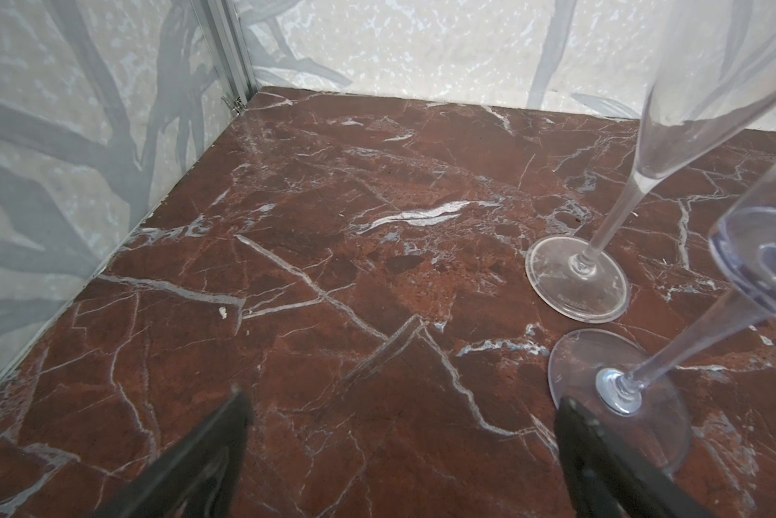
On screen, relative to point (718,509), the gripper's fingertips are higher.
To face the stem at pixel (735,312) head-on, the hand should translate 11 centimeters right and 2 centimeters up.
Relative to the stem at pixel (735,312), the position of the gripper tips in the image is lower.
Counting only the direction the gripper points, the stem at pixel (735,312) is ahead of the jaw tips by 2 centimeters.
